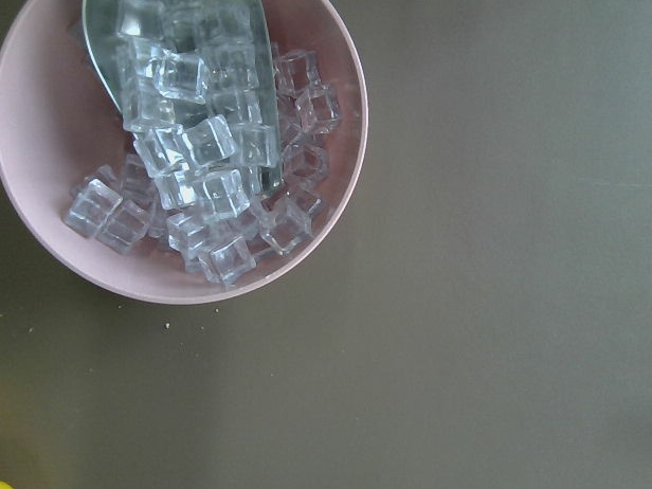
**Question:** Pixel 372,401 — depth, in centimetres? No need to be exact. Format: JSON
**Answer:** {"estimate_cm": 36}

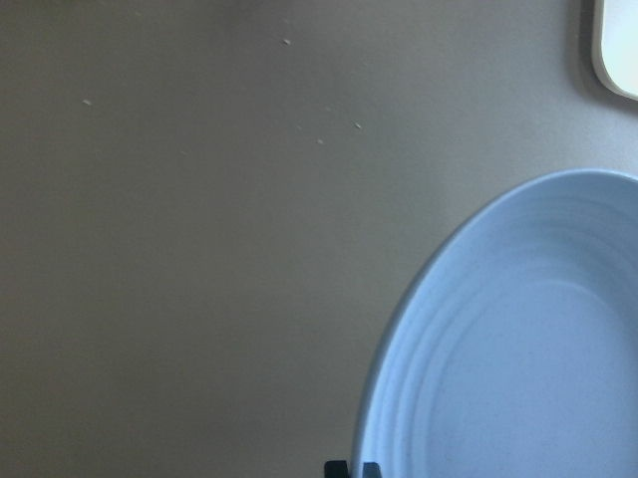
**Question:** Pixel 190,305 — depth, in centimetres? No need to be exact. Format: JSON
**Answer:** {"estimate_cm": 26}

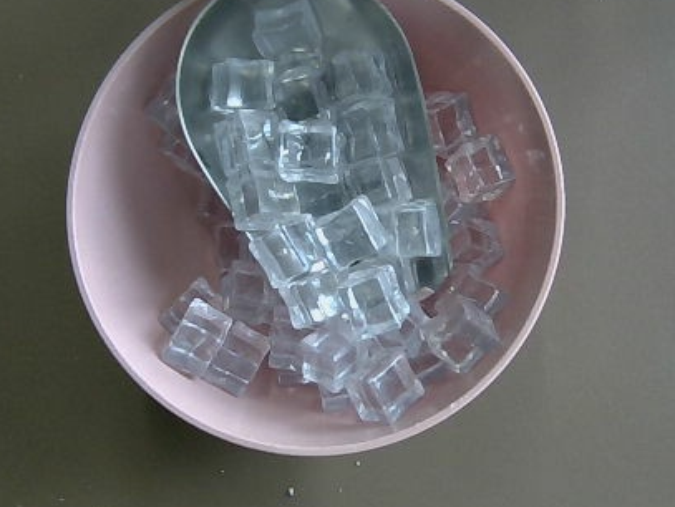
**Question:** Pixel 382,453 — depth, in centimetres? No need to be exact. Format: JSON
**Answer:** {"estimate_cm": 39}

